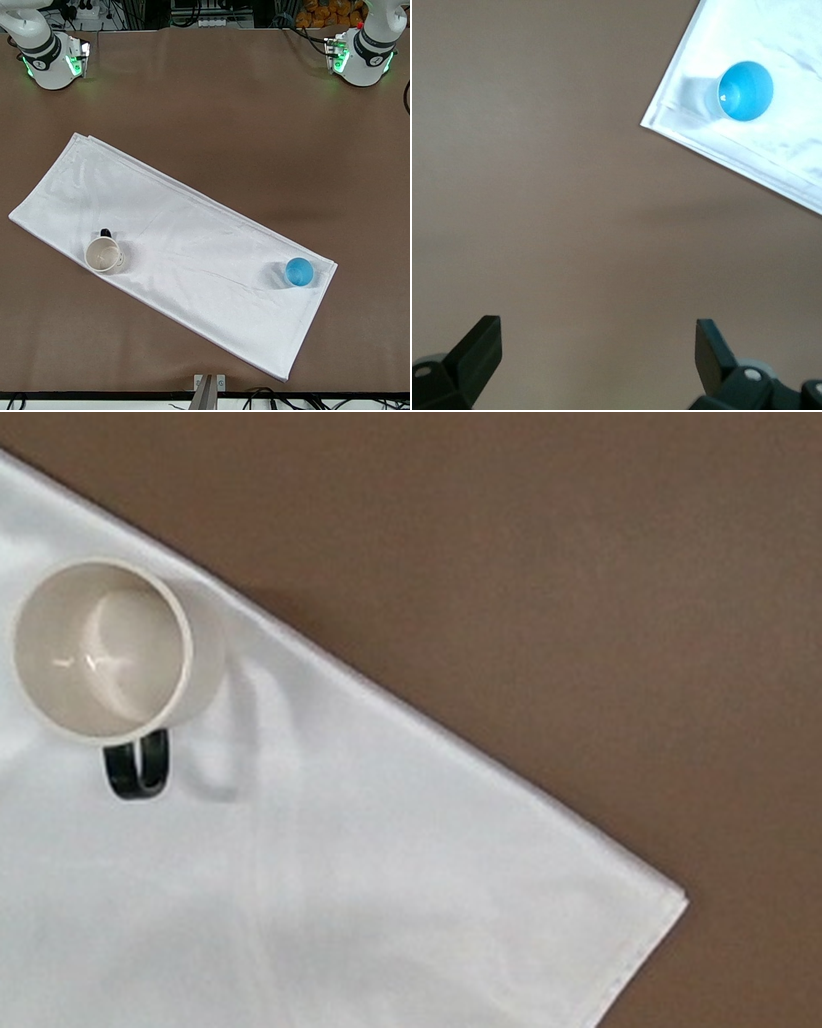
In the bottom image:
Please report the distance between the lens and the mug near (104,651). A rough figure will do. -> 62 cm
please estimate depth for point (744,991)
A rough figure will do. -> 59 cm
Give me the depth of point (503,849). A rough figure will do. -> 60 cm
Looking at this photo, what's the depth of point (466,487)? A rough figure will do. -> 60 cm
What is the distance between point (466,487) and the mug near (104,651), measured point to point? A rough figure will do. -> 23 cm
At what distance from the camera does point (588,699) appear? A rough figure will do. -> 60 cm
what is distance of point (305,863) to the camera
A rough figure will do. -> 61 cm
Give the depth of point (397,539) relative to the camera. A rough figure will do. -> 60 cm
